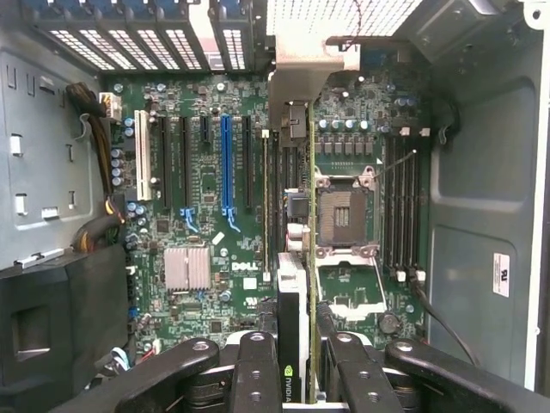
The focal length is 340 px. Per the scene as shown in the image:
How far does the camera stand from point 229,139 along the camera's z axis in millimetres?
333

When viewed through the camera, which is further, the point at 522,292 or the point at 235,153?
the point at 235,153

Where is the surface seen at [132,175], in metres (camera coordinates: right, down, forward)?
(-0.141, -0.036, 0.336)

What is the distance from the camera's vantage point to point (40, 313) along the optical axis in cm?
21.5

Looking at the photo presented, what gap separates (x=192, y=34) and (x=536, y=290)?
28.7 centimetres

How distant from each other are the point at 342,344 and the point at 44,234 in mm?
235

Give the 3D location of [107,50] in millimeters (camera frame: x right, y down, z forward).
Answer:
(-135, -130, 271)

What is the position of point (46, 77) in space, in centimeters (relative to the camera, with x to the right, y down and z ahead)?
(-16.8, -9.8, 24.7)

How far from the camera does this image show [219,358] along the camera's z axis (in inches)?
3.91

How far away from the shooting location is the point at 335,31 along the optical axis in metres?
0.29

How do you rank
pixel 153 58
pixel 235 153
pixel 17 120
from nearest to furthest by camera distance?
pixel 17 120 < pixel 153 58 < pixel 235 153

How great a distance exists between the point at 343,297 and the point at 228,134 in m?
0.20

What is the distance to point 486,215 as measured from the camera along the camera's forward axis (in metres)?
0.26

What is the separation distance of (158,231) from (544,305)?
0.32m

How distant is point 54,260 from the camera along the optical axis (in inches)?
9.47

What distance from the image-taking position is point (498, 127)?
0.25 meters

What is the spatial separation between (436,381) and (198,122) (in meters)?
0.30

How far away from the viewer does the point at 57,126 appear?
26.0 cm

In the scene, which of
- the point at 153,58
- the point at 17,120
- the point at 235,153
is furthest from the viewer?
the point at 235,153

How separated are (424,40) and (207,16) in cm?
17.2

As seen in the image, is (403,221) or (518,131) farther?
(403,221)

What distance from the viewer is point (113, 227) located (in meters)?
0.29

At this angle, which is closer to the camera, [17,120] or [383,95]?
[17,120]
